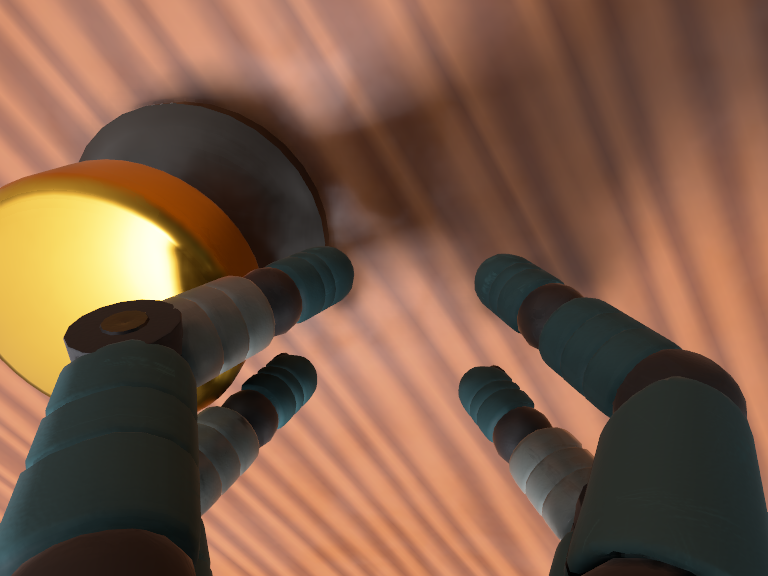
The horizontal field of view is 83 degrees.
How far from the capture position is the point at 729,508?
0.047 m

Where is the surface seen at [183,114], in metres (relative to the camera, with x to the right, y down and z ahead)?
(-0.061, -0.052, 0.132)

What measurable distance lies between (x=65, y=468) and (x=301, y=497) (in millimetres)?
193

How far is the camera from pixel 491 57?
12.9 cm

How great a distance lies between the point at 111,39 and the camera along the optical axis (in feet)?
0.435

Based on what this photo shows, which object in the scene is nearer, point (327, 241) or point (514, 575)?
point (327, 241)

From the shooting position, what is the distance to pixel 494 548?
230mm

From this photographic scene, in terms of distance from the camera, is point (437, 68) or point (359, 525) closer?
point (437, 68)

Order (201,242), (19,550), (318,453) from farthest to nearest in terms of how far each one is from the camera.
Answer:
(318,453) → (201,242) → (19,550)

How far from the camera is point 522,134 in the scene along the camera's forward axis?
13.8 cm

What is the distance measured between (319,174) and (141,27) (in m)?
0.067

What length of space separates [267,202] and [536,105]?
89 millimetres

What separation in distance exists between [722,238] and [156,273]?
6.89 inches

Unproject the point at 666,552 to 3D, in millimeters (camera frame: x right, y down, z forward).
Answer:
(27, 26, 42)

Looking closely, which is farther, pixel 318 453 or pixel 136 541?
pixel 318 453

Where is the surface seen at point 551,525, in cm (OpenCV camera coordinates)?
(3.7, 5.3, 9.7)

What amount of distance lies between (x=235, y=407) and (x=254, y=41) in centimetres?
10.6

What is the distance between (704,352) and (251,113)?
0.618 ft

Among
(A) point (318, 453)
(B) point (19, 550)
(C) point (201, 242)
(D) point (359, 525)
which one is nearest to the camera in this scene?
(B) point (19, 550)

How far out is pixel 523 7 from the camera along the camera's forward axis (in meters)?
0.123

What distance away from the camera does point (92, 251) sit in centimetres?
9.5

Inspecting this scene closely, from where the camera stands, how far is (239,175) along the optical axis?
0.137 meters

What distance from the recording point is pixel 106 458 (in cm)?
4.9
